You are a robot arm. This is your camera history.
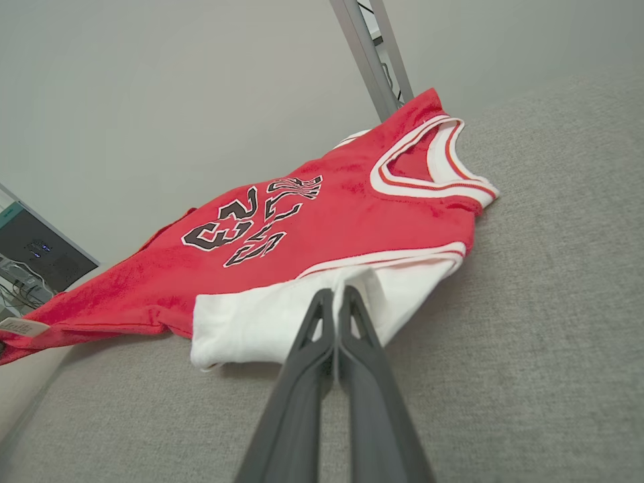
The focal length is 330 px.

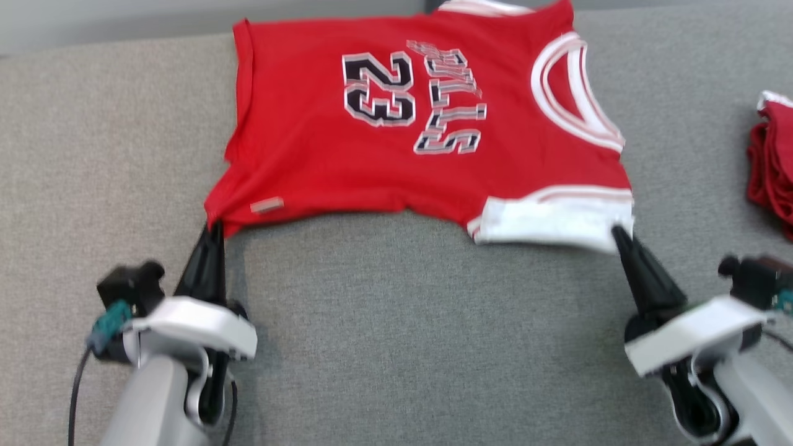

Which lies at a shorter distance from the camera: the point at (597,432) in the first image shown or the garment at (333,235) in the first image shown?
The point at (597,432) in the first image shown

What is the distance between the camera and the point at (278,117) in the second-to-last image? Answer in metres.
0.650 m

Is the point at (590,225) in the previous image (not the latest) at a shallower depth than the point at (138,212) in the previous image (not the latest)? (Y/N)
Y

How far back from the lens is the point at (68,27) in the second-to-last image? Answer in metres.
0.617 m

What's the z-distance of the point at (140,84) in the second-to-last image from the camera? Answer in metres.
0.663 m

